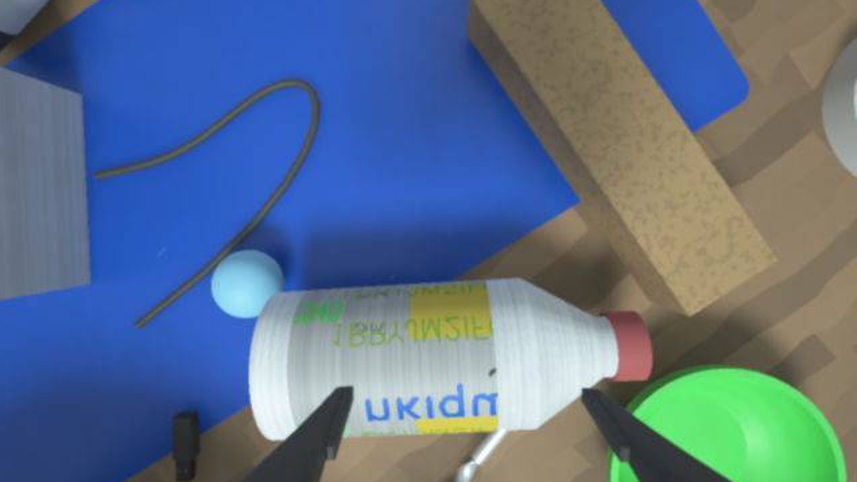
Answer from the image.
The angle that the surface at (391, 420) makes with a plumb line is 58 deg.
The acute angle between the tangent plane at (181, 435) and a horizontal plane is 1 deg.
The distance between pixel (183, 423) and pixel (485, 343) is 17 cm.
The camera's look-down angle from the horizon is 86 deg.
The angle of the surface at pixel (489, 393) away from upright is 78 deg.
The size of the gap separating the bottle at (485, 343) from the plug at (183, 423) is 6 cm.
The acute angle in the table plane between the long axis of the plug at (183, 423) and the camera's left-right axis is 89 deg.
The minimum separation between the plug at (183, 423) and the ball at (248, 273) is 6 cm.
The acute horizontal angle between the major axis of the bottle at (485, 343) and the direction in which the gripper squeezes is 4 deg.
